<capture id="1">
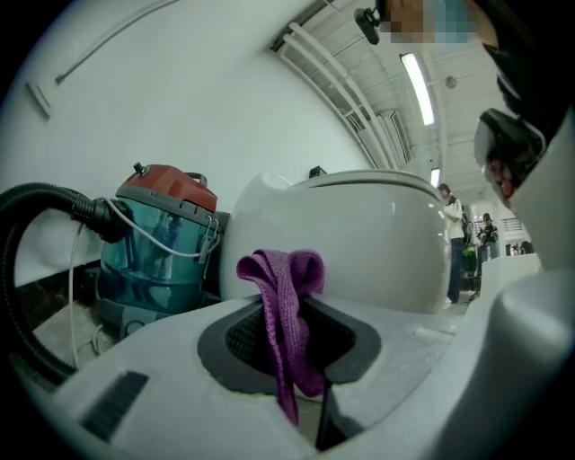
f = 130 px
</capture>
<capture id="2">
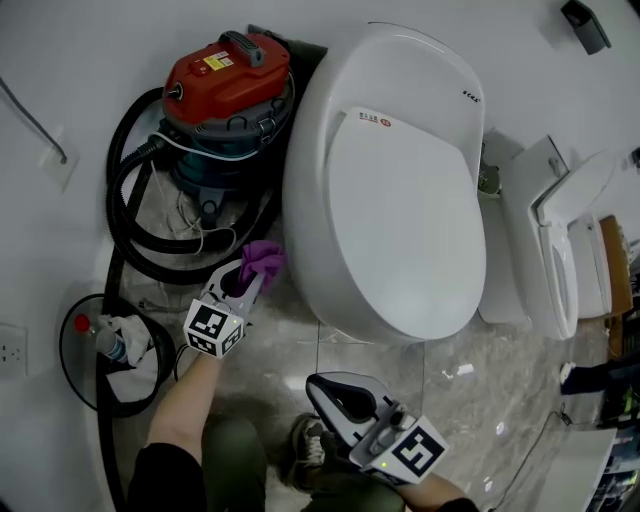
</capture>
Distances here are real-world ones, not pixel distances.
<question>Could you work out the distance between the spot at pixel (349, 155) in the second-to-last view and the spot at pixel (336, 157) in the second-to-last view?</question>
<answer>51.0 cm</answer>
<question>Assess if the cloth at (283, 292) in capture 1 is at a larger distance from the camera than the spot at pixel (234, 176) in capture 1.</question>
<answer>no</answer>
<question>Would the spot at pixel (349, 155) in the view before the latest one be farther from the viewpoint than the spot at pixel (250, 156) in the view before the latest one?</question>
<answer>yes</answer>
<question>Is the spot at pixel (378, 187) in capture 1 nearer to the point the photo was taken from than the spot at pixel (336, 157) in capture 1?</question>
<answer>yes</answer>
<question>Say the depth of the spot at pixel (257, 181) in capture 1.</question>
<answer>41.0 cm</answer>
